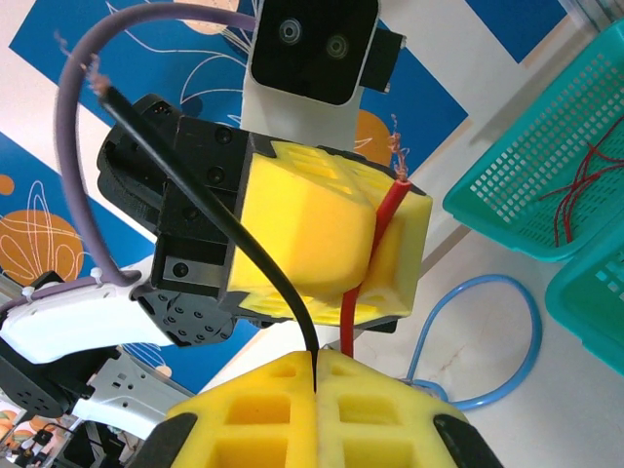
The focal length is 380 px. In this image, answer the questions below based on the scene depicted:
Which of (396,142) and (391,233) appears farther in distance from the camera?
(396,142)

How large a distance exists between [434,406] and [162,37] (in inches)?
26.33

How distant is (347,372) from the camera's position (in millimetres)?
80

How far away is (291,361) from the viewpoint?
3.31 inches

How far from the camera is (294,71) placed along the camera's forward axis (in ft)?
0.47

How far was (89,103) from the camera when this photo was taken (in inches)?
24.19

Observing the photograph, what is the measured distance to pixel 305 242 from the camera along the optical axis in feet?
0.26

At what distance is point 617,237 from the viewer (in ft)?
1.02

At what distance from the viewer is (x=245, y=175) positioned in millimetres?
101

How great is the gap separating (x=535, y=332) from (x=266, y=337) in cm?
49.8

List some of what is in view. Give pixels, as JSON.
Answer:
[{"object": "black cable", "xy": [225, 214]}]

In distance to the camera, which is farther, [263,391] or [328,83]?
[328,83]

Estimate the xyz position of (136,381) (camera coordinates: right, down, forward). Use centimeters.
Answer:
(-19.5, 16.6, 42.6)

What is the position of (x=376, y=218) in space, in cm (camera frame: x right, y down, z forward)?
(1.3, -0.3, 7.6)

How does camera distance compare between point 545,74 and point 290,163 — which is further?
point 545,74

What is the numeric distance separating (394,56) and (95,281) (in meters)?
0.29

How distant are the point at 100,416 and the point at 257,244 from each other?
42.5cm

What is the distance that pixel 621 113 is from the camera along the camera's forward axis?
535 mm
